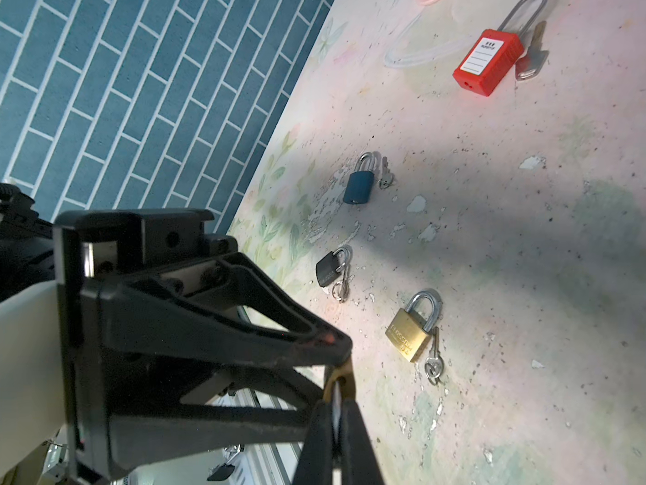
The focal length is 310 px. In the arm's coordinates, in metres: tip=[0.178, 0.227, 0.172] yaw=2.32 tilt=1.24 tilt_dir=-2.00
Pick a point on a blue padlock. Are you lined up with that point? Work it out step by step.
Blue padlock: pixel (360, 184)
Spot straight below the gripper: (528, 438)
Error right in the image ≈ -0.095 m
Error up in the image ≈ 0.247 m
Image right, in the arm's axes = (cos(yaw), sin(yaw)) = (cos(2.32), sin(2.32)) = (-0.681, 0.732)
Image up, in the arm's axes = (-sin(yaw), cos(yaw)) = (-0.732, -0.681)
Move = error right × image right + error up × image up = -0.095 × (-0.681, 0.732) + 0.247 × (-0.732, -0.681) = (-0.116, -0.238) m
Goal = tip + move = (0.178, 0.227) + (-0.116, -0.238) = (0.062, -0.011) m
Length of the move = √((-0.116)² + (-0.238)²) = 0.265 m
Lined up (within 0.02 m)? 0.265 ≥ 0.02, so no
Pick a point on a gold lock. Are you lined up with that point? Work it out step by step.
Gold lock: pixel (409, 331)
Spot straight below the gripper: (528, 438)
Error right in the image ≈ -0.064 m
Error up in the image ≈ 0.074 m
Image right, in the arm's axes = (cos(yaw), sin(yaw)) = (cos(2.32), sin(2.32)) = (-0.681, 0.732)
Image up, in the arm's axes = (-sin(yaw), cos(yaw)) = (-0.732, -0.681)
Move = error right × image right + error up × image up = -0.064 × (-0.681, 0.732) + 0.074 × (-0.732, -0.681) = (-0.011, -0.097) m
Goal = tip + move = (0.178, 0.227) + (-0.011, -0.097) = (0.167, 0.130) m
Length of the move = √((-0.011)² + (-0.097)²) = 0.098 m
Lined up (within 0.02 m)? 0.098 ≥ 0.02, so no
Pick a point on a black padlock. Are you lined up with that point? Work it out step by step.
Black padlock: pixel (329, 266)
Spot straight below the gripper: (528, 438)
Error right in the image ≈ -0.154 m
Error up in the image ≈ 0.169 m
Image right, in the arm's axes = (cos(yaw), sin(yaw)) = (cos(2.32), sin(2.32)) = (-0.681, 0.732)
Image up, in the arm's axes = (-sin(yaw), cos(yaw)) = (-0.732, -0.681)
Move = error right × image right + error up × image up = -0.154 × (-0.681, 0.732) + 0.169 × (-0.732, -0.681) = (-0.019, -0.228) m
Goal = tip + move = (0.178, 0.227) + (-0.019, -0.228) = (0.159, -0.001) m
Length of the move = √((-0.019)² + (-0.228)²) = 0.229 m
Lined up (within 0.02 m)? 0.229 ≥ 0.02, so no
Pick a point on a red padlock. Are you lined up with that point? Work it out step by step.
Red padlock: pixel (497, 50)
Spot straight below the gripper: (528, 438)
Error right in the image ≈ 0.079 m (measured parallel to the ground, though from here the point appears left of the landing spot)
Error up in the image ≈ 0.267 m
Image right, in the arm's axes = (cos(yaw), sin(yaw)) = (cos(2.32), sin(2.32)) = (-0.681, 0.732)
Image up, in the arm's axes = (-sin(yaw), cos(yaw)) = (-0.732, -0.681)
Move = error right × image right + error up × image up = 0.079 × (-0.681, 0.732) + 0.267 × (-0.732, -0.681) = (-0.249, -0.124) m
Goal = tip + move = (0.178, 0.227) + (-0.249, -0.124) = (-0.071, 0.103) m
Length of the move = √((-0.249)² + (-0.124)²) = 0.278 m
Lined up (within 0.02 m)? 0.278 ≥ 0.02, so no
